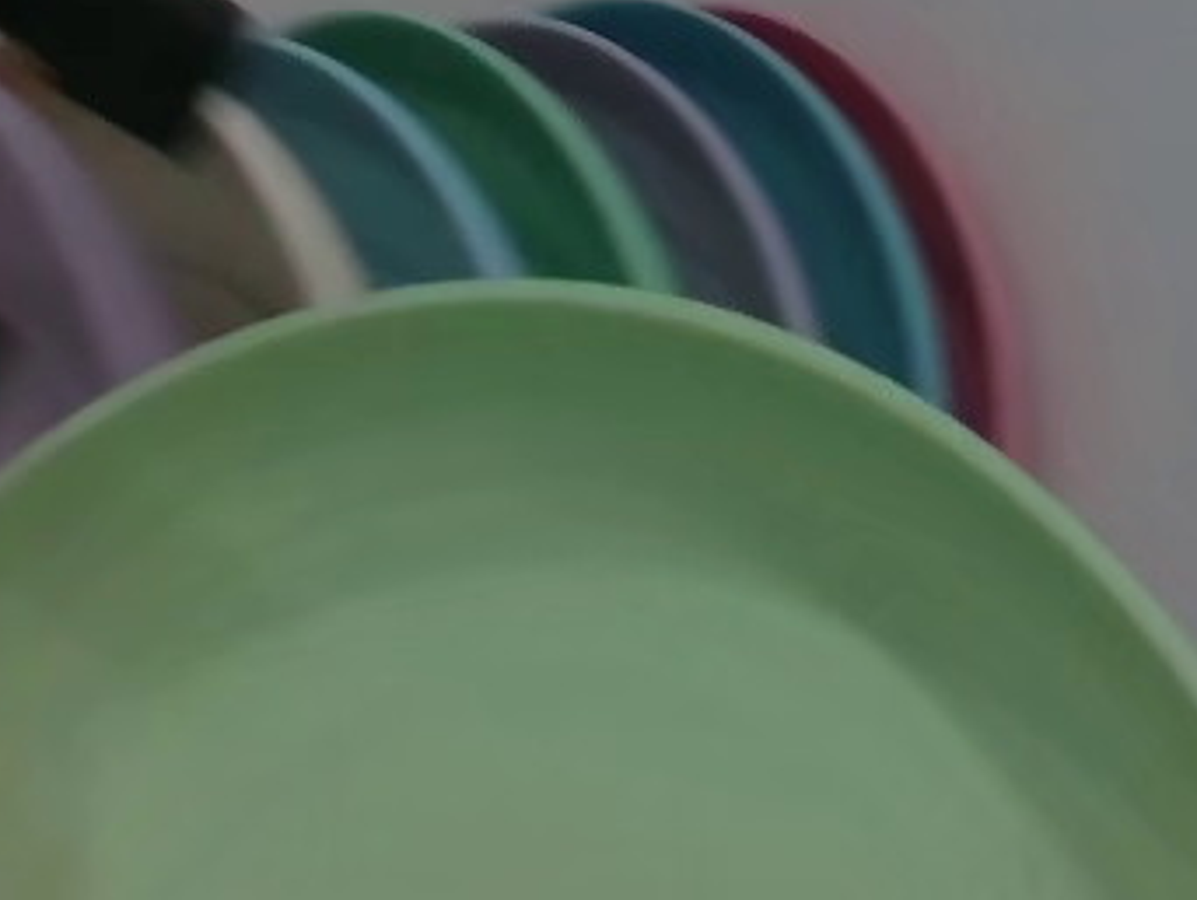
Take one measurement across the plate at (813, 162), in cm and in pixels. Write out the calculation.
Physical size ≈ 10.8 cm
Edge pixels: (644, 0), (943, 358)
Apparent size = √((943 − 644)² + (358 − 0)²) = 466 px
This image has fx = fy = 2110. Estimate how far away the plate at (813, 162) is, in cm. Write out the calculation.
Depth = focal length × physical size / apparent size = 2110 × 10.8 / 466 = 48.9 cm
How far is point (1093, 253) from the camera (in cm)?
48.4
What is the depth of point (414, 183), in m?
0.394
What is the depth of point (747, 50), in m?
0.484
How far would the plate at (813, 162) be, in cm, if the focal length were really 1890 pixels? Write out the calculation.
Depth = focal length × physical size / apparent size = 1890 × 10.8 / 466 = 43.8 cm
